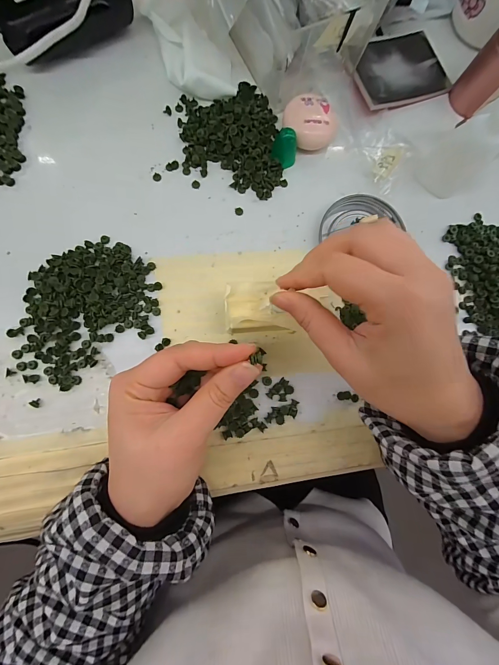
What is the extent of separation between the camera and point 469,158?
0.814ft

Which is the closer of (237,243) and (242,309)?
(242,309)

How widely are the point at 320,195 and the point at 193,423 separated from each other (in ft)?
0.753

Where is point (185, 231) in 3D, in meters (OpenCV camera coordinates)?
(-0.056, -0.089, 0.262)

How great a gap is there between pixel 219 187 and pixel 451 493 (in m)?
0.286

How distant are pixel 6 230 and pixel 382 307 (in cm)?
29.5

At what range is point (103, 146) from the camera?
26.3cm

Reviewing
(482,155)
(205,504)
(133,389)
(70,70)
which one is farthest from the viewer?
(70,70)

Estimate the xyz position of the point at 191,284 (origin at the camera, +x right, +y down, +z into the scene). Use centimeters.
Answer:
(-4.9, -4.1, 25.5)

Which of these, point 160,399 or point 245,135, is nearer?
point 160,399

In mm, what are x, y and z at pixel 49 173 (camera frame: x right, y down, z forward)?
(-170, -136, 254)

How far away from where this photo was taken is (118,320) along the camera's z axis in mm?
242

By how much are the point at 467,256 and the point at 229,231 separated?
0.729ft

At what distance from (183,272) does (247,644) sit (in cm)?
25.7

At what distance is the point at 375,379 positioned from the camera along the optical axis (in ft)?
0.517

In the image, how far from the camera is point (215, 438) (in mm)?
243

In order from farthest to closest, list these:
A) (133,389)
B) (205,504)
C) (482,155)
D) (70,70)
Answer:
(70,70) → (482,155) → (205,504) → (133,389)

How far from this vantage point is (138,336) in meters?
0.245

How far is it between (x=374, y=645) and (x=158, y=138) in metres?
0.400

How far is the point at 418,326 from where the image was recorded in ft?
0.452

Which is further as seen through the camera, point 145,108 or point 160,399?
point 145,108

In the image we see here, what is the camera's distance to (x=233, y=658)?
17.0 centimetres

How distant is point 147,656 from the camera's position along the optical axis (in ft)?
0.615
